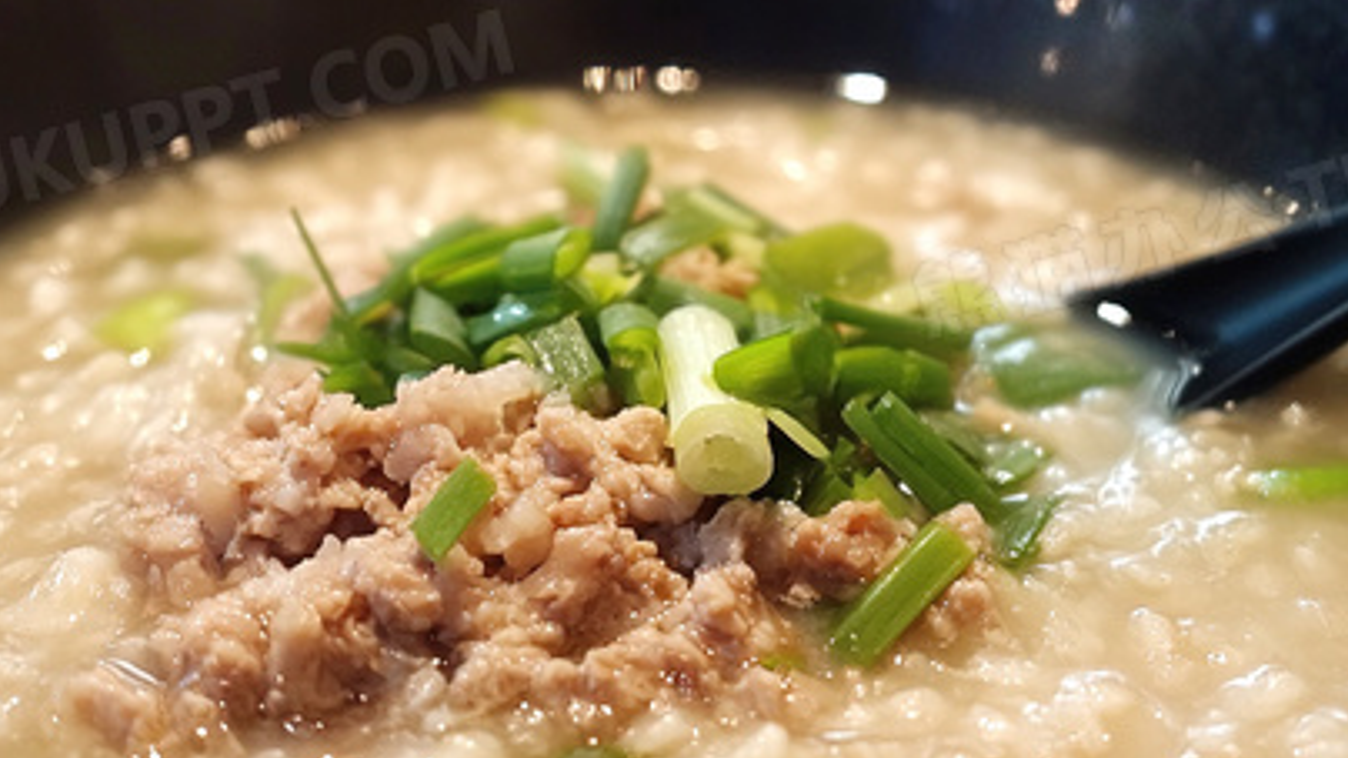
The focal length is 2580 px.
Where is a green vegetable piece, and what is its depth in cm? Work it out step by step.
Position in the image: (709, 409)
Edges: (679, 308), (735, 492)
Apparent size = sqrt((735 - 679)**2 + (492 - 308)**2) = 192 px
True size ~ 1.7 cm
Depth = focal length * true size / apparent size = 2580 * 1.7 / 192 = 22.8 cm
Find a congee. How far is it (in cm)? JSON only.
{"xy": [628, 555], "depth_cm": 21.7}
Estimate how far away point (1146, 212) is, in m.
0.287
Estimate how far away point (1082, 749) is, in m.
0.207
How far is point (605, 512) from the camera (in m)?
0.218
